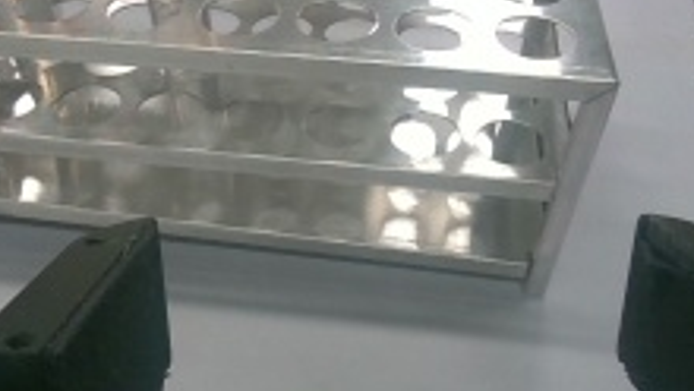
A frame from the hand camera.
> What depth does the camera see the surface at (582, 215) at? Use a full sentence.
The range from the camera to the surface at (582, 215) is 9 inches.
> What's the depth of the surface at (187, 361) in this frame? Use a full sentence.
The camera's distance to the surface at (187, 361) comes out to 7 inches.
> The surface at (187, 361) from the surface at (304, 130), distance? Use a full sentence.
Going straight from the surface at (187, 361) to the surface at (304, 130) covers 3 inches.
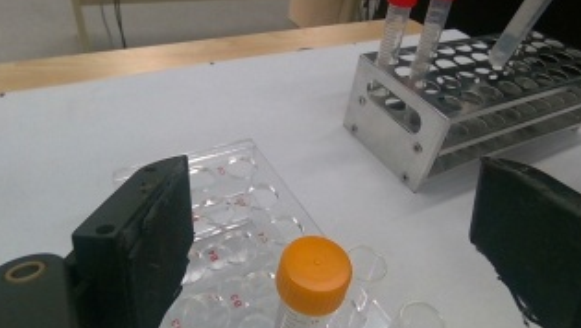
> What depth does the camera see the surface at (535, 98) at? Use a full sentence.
The range from the camera to the surface at (535, 98) is 13 inches.
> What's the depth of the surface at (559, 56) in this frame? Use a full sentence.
The camera's distance to the surface at (559, 56) comes out to 15 inches.
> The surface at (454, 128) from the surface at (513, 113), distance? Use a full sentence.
Going straight from the surface at (454, 128) to the surface at (513, 113) covers 3 inches.
